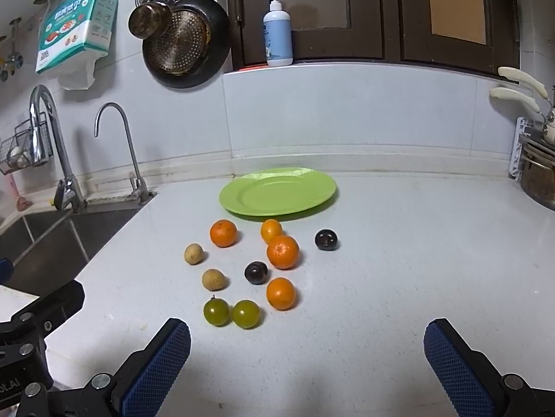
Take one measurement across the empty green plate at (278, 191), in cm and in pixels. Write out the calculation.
True size ≈ 21.6 cm
Edge pixels: (220, 204), (335, 182)
Apparent size = √((335 − 220)² + (204 − 182)²) = 117 px
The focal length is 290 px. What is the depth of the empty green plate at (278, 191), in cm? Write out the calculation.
Depth = focal length × true size ÷ apparent size = 290 × 21.6 ÷ 117 = 53.5 cm
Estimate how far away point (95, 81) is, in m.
0.523
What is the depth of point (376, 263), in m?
0.352
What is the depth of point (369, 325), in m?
0.268
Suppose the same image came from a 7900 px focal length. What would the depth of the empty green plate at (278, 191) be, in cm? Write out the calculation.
Depth = focal length × true size ÷ apparent size = 7900 × 21.6 ÷ 117 = 1458.5 cm
